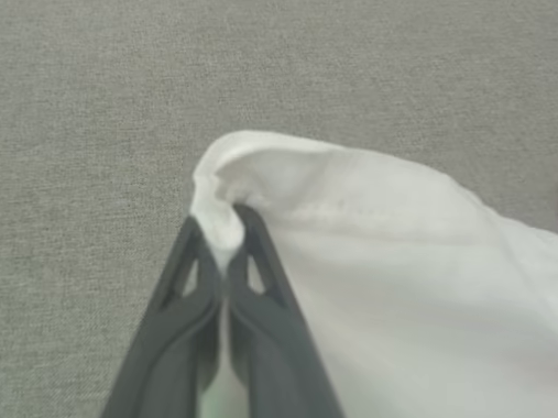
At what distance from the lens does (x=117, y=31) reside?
29.1cm

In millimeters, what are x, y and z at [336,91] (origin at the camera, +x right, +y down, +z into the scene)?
(28, -58, 267)

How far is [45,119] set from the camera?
0.786 feet

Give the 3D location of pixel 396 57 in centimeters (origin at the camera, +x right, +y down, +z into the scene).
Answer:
(6.3, -8.2, 29.1)

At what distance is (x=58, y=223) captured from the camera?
0.20m

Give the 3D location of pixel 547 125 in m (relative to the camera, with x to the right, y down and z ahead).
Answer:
(0.129, -0.041, 0.265)

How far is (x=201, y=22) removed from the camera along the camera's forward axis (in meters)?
0.30

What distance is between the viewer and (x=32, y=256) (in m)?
0.20

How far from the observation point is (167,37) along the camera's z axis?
289 millimetres

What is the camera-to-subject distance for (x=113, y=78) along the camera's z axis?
0.26m

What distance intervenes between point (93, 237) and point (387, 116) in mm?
146

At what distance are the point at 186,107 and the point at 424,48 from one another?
0.14 metres

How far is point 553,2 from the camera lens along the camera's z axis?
35.0 centimetres

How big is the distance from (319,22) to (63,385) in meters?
0.23

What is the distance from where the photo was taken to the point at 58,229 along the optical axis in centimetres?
20.4

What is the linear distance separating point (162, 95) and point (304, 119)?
7.0 cm
